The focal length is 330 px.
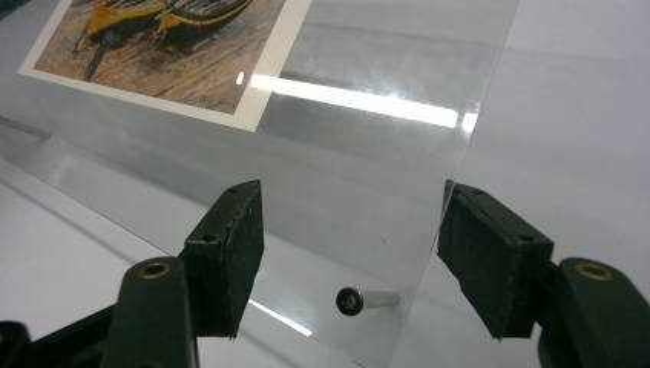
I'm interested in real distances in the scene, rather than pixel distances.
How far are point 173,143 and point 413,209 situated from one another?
17.4 centimetres

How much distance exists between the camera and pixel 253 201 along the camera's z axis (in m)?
0.09

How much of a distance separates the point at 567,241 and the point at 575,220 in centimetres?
1.2

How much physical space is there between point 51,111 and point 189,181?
0.635ft

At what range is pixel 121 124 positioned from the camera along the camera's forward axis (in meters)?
0.27

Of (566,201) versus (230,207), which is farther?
(566,201)

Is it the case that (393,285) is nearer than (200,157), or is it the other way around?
(393,285)

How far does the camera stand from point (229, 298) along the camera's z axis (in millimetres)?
73

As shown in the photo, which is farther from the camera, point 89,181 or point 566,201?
point 89,181

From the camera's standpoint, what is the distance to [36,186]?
9.69 inches

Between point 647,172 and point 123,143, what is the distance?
1.061 feet

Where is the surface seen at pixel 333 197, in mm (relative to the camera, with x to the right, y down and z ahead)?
(5, 8, 187)

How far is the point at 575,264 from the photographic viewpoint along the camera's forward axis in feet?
0.23

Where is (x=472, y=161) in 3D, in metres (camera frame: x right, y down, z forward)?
(0.081, -0.012, 0.182)

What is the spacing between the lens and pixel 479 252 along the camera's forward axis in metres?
0.08

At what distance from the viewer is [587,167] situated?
0.17 meters

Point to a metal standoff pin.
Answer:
(364, 299)

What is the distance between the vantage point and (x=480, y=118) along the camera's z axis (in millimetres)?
197
